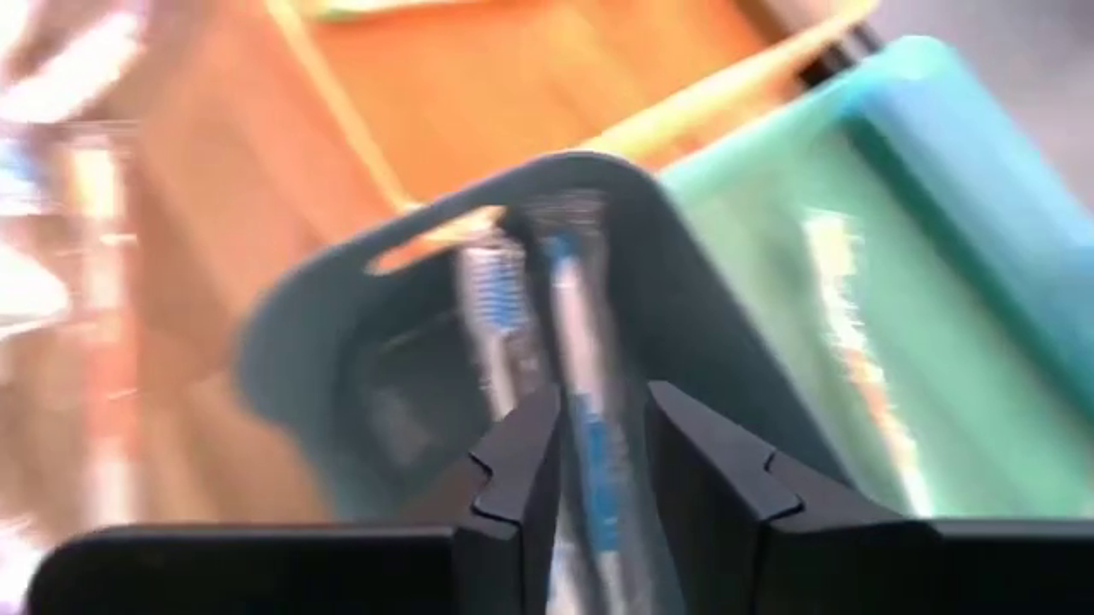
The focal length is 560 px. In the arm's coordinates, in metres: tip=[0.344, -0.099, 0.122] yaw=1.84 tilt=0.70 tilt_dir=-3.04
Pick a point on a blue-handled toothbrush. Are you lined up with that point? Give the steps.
Blue-handled toothbrush: at (590, 429)
Going straight down, the gripper lands at: (539, 449)
Error right in the picture ≈ 0.014 m
Error up in the picture ≈ 0.005 m
Picture right, in the arm's axes = (cos(yaw), sin(yaw)) = (cos(1.84), sin(1.84)) = (-0.266, 0.964)
Picture up, in the arm's axes = (-sin(yaw), cos(yaw)) = (-0.964, -0.266)
Move = error right * picture right + error up * picture up = 0.014 * (-0.266, 0.964) + 0.005 * (-0.964, -0.266) = (-0.009, 0.012) m
Target = tip + move = (0.344, -0.099) + (-0.009, 0.012) = (0.335, -0.087) m
Distance to move = sqrt((-0.009)^2 + 0.012^2) = 0.015 m
Lined up (within 0.02 m)? 0.015 < 0.02, so yes
